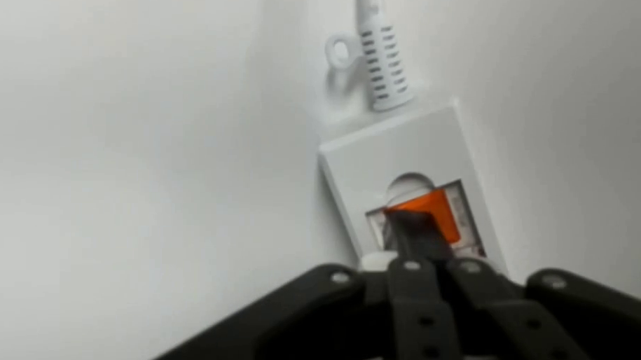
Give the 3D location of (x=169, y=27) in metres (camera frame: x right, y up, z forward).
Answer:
(-0.058, 0.058, 0.198)

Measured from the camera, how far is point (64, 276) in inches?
8.91

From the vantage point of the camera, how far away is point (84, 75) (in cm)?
20.3

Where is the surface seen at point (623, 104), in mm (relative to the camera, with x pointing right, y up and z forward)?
(120, 30, 205)

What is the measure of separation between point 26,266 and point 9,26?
0.333ft

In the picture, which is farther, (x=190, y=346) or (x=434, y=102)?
(x=434, y=102)

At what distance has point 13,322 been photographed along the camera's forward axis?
0.233m

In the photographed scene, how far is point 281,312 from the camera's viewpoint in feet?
0.348

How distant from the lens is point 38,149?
0.212 m

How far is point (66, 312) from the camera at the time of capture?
231mm

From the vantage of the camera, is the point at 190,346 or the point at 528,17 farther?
the point at 528,17

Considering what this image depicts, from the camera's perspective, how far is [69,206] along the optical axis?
218 mm

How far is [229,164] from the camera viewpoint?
211mm

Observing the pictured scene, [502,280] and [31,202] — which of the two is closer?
[502,280]

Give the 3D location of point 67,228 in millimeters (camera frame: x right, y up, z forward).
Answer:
(-109, -21, 220)

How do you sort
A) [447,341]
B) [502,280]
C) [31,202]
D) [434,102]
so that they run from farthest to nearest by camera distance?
1. [31,202]
2. [434,102]
3. [502,280]
4. [447,341]

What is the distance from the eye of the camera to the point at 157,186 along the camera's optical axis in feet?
0.704

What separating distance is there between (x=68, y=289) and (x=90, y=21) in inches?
4.58

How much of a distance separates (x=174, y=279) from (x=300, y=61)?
10.9 centimetres

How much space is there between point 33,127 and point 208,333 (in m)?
0.153

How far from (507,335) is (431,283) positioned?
0.091 feet

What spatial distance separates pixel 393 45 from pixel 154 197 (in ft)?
0.378

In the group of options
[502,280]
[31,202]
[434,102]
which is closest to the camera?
[502,280]
